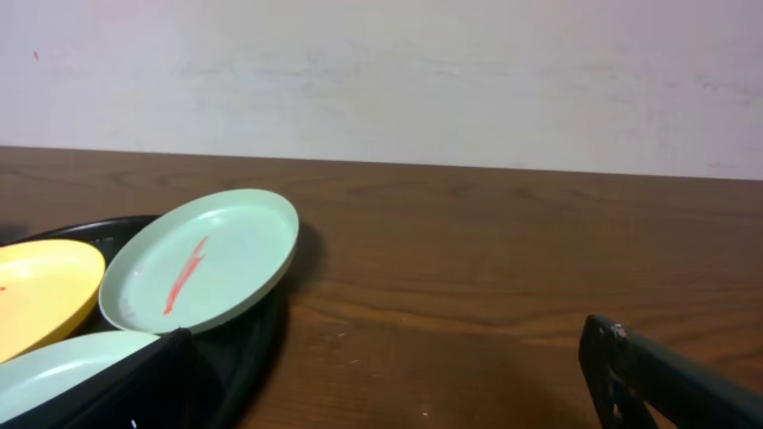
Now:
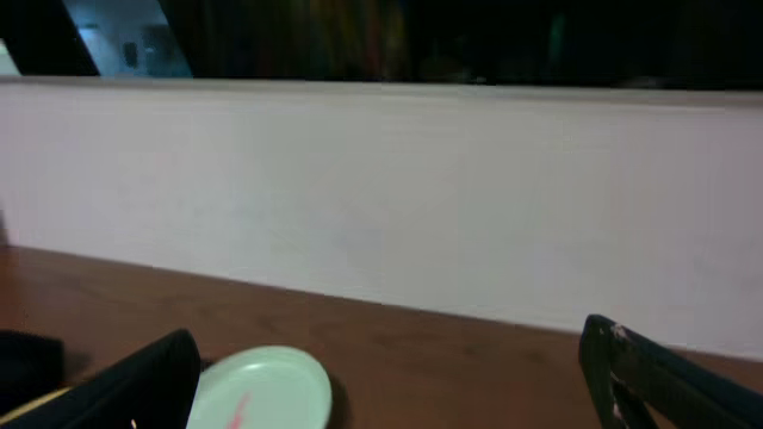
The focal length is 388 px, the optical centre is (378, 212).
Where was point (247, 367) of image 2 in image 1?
[204, 214]
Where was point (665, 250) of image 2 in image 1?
[668, 62]
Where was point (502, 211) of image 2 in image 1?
[485, 32]
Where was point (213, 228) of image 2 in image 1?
[158, 93]
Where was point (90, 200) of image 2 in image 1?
[4, 75]
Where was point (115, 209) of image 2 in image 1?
[38, 82]
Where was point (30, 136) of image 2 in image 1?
out of view
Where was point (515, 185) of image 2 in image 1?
out of view
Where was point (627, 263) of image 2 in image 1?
[624, 84]
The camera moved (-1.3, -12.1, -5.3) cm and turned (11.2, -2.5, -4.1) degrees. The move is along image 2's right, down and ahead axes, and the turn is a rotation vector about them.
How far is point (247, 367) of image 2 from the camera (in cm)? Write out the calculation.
In image 1: (204, 214)
Lens distortion: small
Without the rotation = (204, 214) rotated by (-11.2, 2.5, 4.1) degrees = (219, 278)
Disparity in y = 278 - 367 = -89 px
Pixels from centre = 278 - 212 = 66 px
Depth = (focal length * move down - pixels from centre * move ahead) / disparity = (388 * (-12.1) - 66 * (-5.3)) / (-89) = (-4694.8 - (-349.8)) / (-89) = -4345 / (-89) = 48.8 cm
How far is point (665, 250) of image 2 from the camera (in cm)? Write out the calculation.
In image 1: (668, 62)
Lens distortion: small
Without the rotation = (668, 62) rotated by (-11.2, 2.5, 4.1) degrees = (687, 161)
Disparity in y = 161 - 250 = -89 px
Pixels from centre = 161 - 212 = -51 px
Depth = (focal length * move down - pixels from centre * move ahead) / disparity = (388 * (-12.1) - (-51) * (-5.3)) / (-89) = (-4694.8 - 270.3) / (-89) = -4965.1 / (-89) = 55.8 cm
